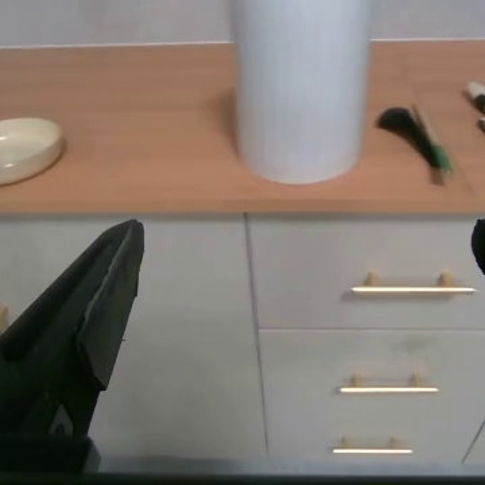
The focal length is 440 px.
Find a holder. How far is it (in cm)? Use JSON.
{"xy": [301, 88], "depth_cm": 41.0}
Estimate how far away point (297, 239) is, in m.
0.51
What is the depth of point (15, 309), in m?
0.62
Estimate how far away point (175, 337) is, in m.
0.65
